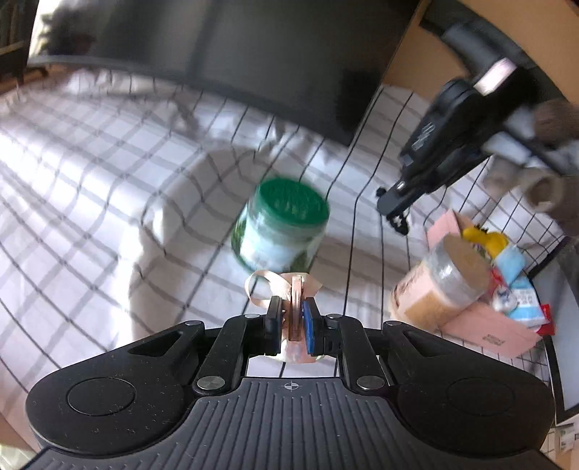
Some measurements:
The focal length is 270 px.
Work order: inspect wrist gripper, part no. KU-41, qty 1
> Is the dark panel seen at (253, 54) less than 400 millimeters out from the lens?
yep
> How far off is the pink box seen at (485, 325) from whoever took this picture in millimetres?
261
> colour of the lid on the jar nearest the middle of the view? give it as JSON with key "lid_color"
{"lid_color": "green"}
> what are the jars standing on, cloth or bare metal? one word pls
Cloth
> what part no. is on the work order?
The part number is KU-41.
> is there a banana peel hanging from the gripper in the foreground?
No, there's no banana peel on the gripper.
